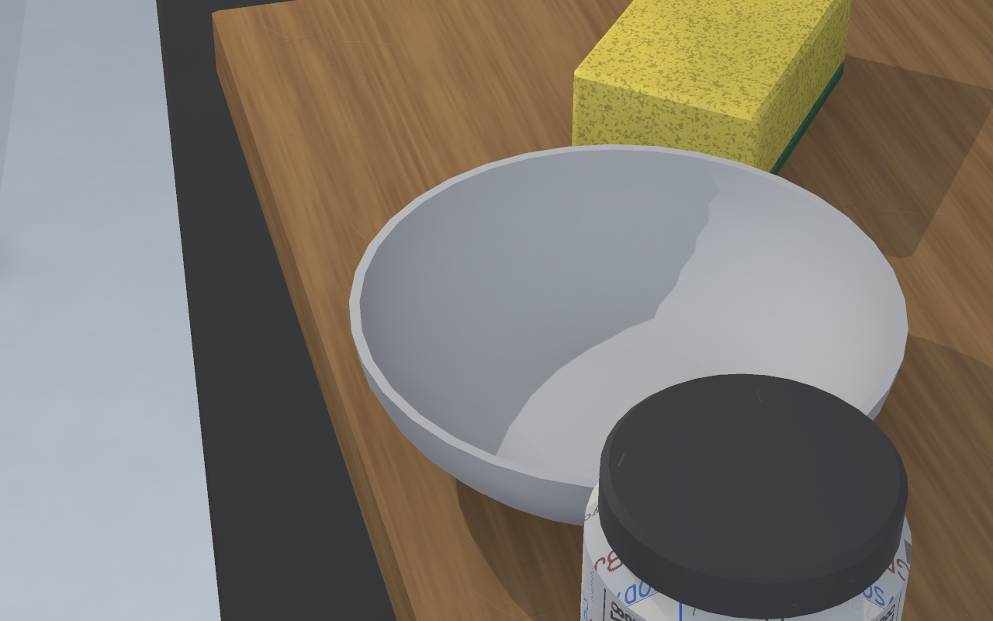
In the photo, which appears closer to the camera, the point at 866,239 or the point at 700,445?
the point at 700,445

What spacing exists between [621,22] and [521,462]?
0.629 ft

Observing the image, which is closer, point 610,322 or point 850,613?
point 850,613

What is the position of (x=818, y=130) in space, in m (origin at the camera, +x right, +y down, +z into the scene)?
(0.114, -0.064, 0.784)

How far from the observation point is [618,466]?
19.73 inches

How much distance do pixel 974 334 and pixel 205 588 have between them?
996mm

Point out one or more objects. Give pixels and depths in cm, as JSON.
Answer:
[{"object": "jar", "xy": [746, 509], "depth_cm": 49.0}]

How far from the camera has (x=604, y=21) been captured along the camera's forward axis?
0.84 meters

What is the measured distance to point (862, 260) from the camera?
0.66 metres

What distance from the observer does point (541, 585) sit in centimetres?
60.8

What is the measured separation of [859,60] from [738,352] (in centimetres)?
18.7

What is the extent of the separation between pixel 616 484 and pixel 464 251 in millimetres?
201

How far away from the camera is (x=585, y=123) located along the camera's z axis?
749 millimetres

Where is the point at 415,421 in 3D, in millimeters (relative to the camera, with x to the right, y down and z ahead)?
(-22, 30, 592)

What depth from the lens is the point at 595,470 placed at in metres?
0.64

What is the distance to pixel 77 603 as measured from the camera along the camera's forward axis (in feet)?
5.22

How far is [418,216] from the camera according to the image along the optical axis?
671mm

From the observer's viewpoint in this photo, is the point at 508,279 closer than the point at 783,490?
No
